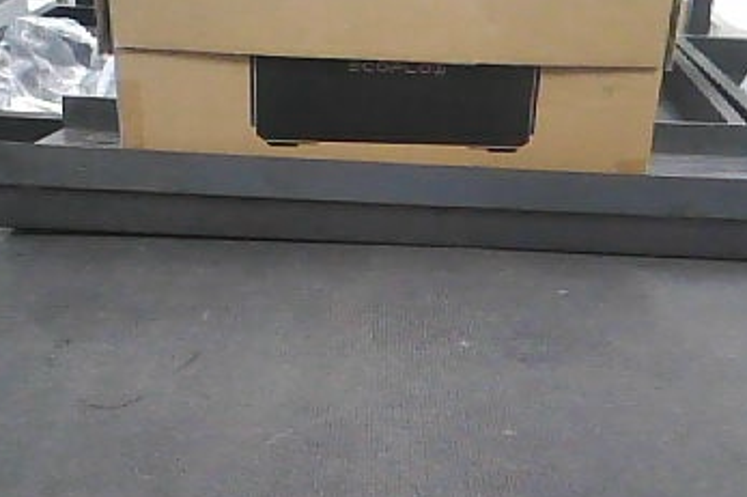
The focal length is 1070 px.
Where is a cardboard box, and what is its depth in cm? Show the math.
Pixel: (306, 9)
Opposite edges: (108, 3), (671, 26)
Apparent size = sqrt((671 - 108)**2 + (26 - 3)**2) = 563 px
True size ~ 45.6 cm
Distance = focal length * true size / apparent size = 1070 * 45.6 / 563 = 86.7 cm
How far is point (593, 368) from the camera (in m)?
0.758
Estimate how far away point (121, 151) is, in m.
0.889
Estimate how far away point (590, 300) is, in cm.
85.6
